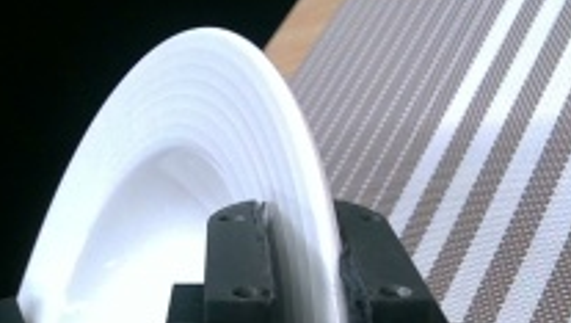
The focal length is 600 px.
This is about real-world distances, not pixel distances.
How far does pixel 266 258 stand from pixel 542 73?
22.1 cm

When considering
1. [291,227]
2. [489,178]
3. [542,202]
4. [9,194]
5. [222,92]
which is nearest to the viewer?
[291,227]

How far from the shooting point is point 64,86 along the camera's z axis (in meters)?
1.03

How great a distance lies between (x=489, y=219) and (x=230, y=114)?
0.13 metres

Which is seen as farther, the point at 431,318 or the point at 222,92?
the point at 222,92

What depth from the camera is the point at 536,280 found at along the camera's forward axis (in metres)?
0.20

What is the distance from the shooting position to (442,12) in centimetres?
35.3

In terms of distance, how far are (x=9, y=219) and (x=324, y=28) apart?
2.547 feet

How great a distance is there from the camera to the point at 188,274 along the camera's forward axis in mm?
181

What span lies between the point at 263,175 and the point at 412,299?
0.157ft

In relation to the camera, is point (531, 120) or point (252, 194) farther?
point (531, 120)

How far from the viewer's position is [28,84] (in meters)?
1.00

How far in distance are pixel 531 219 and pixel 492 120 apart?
6.1 cm

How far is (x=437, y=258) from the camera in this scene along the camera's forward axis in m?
0.24

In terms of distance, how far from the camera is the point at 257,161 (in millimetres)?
121

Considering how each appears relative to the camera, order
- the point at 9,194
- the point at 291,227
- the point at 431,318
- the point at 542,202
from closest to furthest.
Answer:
the point at 431,318
the point at 291,227
the point at 542,202
the point at 9,194

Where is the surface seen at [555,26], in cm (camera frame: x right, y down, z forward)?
(12.0, -6.0, 28.3)

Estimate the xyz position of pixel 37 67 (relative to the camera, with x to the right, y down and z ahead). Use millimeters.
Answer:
(-421, -158, 1005)

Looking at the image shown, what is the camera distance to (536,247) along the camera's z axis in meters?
0.21

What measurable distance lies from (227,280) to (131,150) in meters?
0.12

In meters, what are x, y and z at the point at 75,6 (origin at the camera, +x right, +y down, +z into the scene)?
(-0.361, -0.264, 1.031)

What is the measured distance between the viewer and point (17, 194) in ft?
3.29

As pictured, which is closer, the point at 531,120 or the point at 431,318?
the point at 431,318
